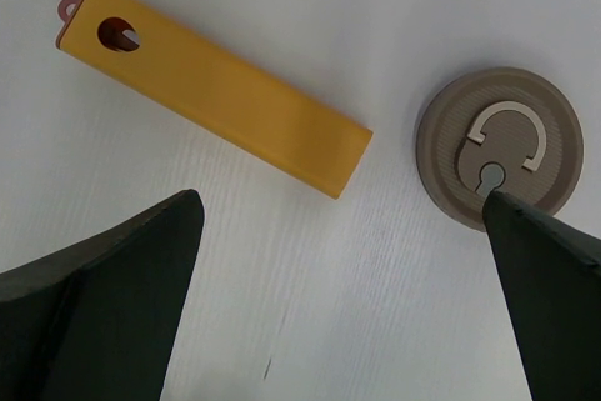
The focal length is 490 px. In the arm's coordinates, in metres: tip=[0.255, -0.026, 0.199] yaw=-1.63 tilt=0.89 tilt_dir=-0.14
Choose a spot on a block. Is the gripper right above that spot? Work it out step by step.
Block: at (213, 89)
Spot straight below the gripper: (323, 177)
Gap right in the picture ≈ -0.069 m
Gap up in the picture ≈ 0.055 m
Picture right, in the arm's axes = (cos(yaw), sin(yaw)) = (cos(-1.63), sin(-1.63)) = (-0.059, -0.998)
Picture up, in the arm's axes = (-sin(yaw), cos(yaw)) = (0.998, -0.059)
Move = gap right · picture right + gap up · picture up = -0.069 · (-0.059, -0.998) + 0.055 · (0.998, -0.059) = (0.059, 0.066) m
Target = tip + move = (0.255, -0.026) + (0.059, 0.066) = (0.314, 0.040) m
Distance to move = √(0.059² + 0.066²) = 0.089 m
Lined up (within 0.02 m)? 0.089 ≥ 0.02, so no
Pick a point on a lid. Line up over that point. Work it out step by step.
Lid: at (499, 149)
Spot straight below the gripper: (323, 177)
Gap right in the picture ≈ 0.120 m
Gap up in the picture ≈ 0.020 m
Picture right, in the arm's axes = (cos(yaw), sin(yaw)) = (cos(-1.63), sin(-1.63)) = (-0.059, -0.998)
Picture up, in the arm's axes = (-sin(yaw), cos(yaw)) = (0.998, -0.059)
Move = gap right · picture right + gap up · picture up = 0.120 · (-0.059, -0.998) + 0.020 · (0.998, -0.059) = (0.013, -0.121) m
Target = tip + move = (0.255, -0.026) + (0.013, -0.121) = (0.268, -0.147) m
Distance to move = √(0.013² + (-0.121)²) = 0.122 m
Lined up before the move (within 0.02 m)? 0.122 ≥ 0.02, so no
